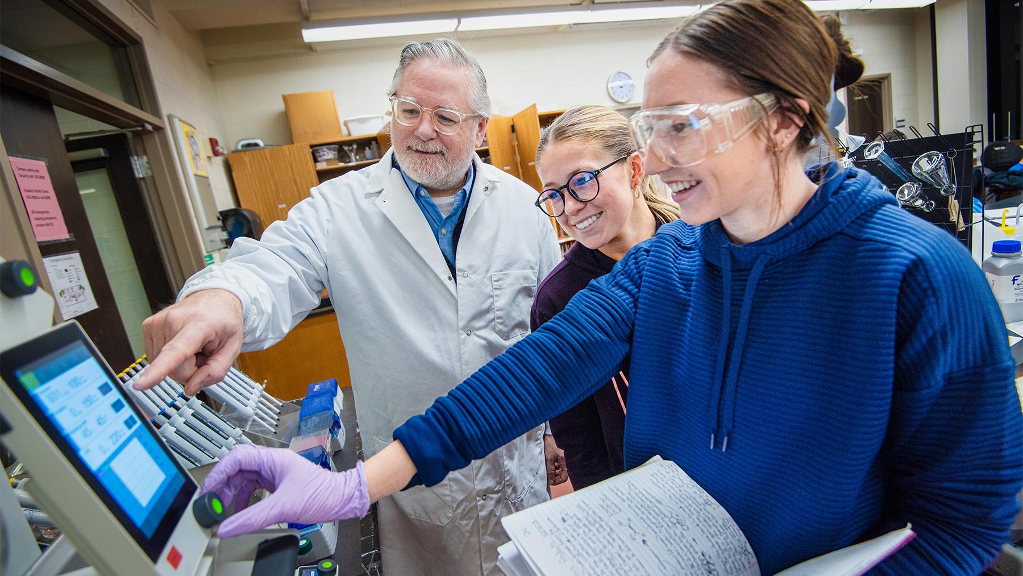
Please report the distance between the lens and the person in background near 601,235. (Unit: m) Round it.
0.98 meters
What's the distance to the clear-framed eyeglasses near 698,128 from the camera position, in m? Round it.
0.58 meters
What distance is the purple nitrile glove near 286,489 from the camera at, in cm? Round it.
56 centimeters
